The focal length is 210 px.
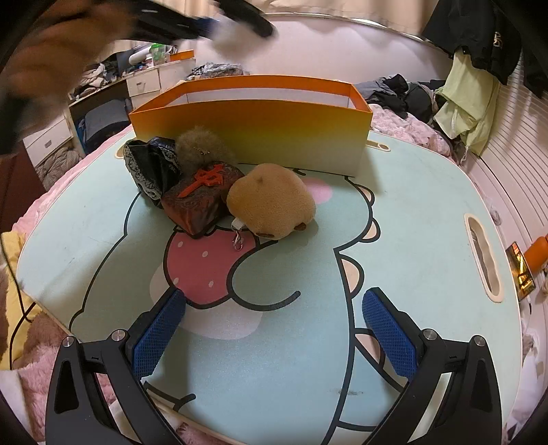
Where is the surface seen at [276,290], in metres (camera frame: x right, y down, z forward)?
(0.002, 0.034, 0.114)

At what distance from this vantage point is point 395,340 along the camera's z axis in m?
0.067

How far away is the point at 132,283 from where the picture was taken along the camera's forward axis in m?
0.113

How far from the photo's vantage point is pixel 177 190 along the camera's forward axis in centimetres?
12.9

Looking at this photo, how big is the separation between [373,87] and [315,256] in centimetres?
105.7

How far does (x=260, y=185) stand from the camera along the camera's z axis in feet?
0.395

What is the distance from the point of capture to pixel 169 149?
0.463ft

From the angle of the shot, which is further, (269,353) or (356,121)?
(356,121)

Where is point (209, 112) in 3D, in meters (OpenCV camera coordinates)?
(-0.053, -0.098, 0.150)

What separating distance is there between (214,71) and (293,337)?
1.497 meters

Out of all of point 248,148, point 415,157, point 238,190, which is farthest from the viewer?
point 415,157

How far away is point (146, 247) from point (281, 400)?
13.0 centimetres

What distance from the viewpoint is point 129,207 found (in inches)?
6.29

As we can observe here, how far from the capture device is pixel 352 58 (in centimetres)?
88.2

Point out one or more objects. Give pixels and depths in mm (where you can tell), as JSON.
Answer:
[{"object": "dark red pouch", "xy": [202, 195], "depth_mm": 125}, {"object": "brownish pompom", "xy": [202, 144], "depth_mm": 139}, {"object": "mint table", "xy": [428, 240], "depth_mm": 134}, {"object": "black lace pouch", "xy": [151, 164]}, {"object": "tan plush", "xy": [271, 202], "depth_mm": 118}]

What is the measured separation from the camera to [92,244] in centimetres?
13.2

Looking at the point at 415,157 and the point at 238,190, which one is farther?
the point at 415,157

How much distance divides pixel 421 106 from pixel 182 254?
1171 millimetres
